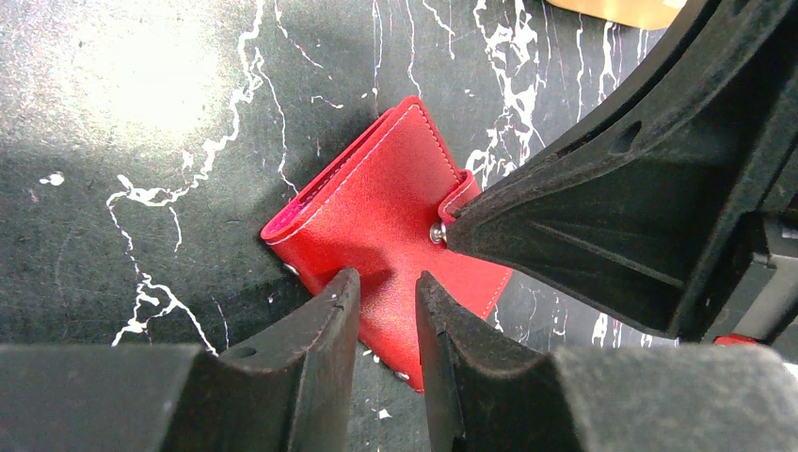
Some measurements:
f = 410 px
Operator: What is the depth value of the red card holder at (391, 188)?
Robot: Roughly 151 mm.
